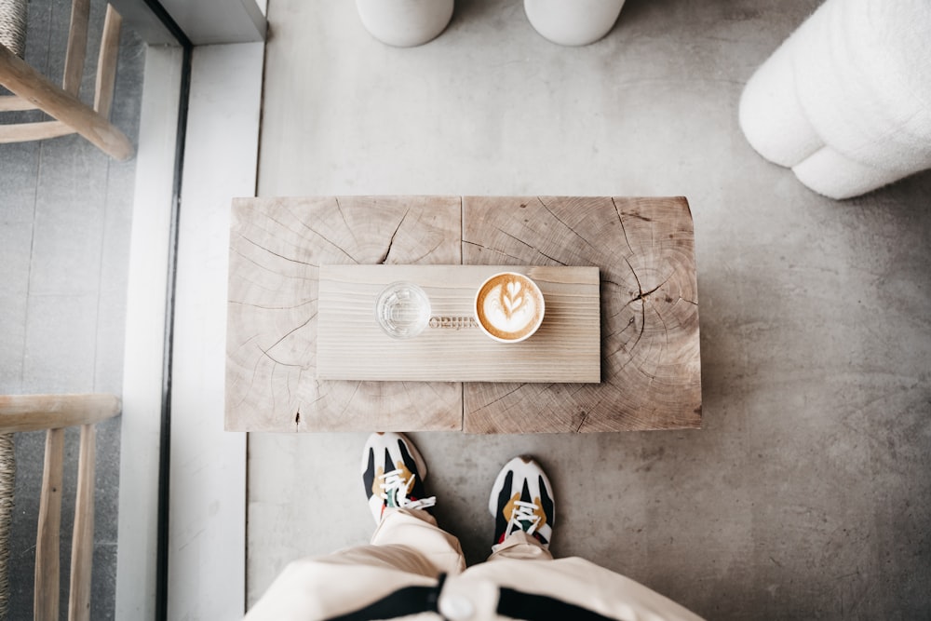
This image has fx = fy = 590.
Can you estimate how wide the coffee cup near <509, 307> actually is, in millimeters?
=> 90 millimeters
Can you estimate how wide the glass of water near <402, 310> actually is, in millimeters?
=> 72 millimeters
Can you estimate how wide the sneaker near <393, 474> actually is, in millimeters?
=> 119 millimeters
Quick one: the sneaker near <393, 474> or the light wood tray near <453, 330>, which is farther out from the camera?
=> The sneaker
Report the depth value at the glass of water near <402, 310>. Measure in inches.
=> 30.7 inches
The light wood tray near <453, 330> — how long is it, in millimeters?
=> 368 millimeters
